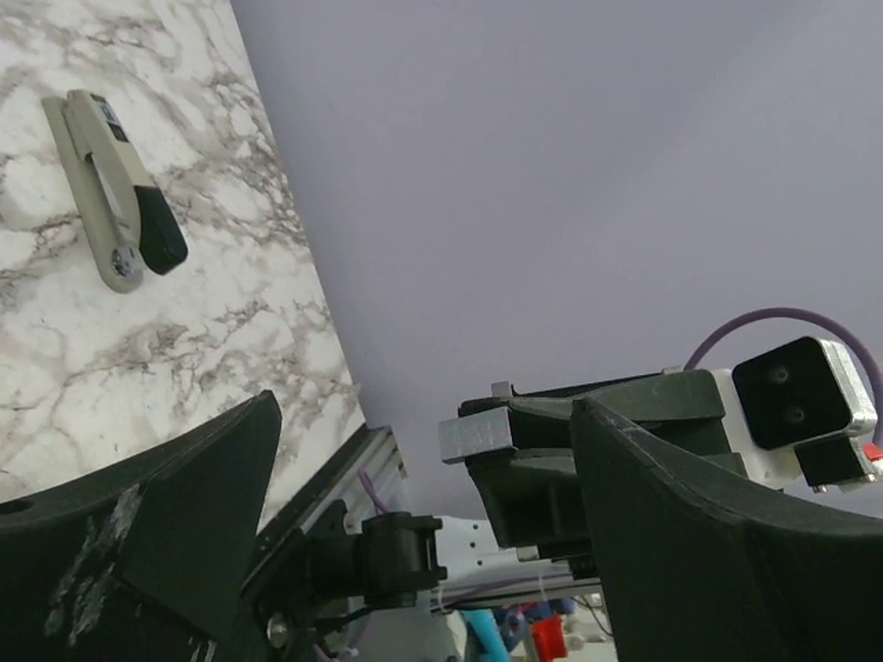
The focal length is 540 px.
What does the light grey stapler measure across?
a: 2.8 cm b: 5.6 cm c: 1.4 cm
b
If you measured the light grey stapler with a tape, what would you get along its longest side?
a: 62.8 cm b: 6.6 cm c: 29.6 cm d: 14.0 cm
d
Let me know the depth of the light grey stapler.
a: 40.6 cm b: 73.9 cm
a
